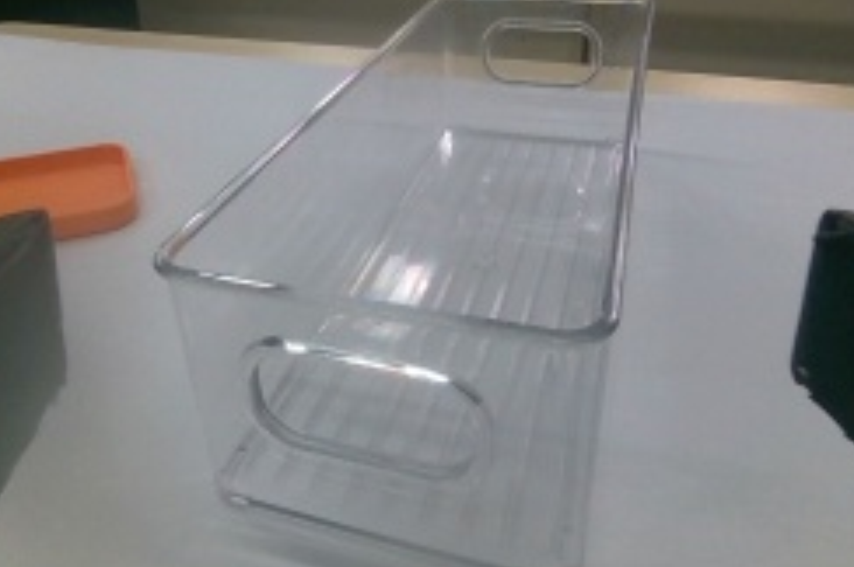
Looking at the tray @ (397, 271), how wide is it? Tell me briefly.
Just about 9.9 centimeters.

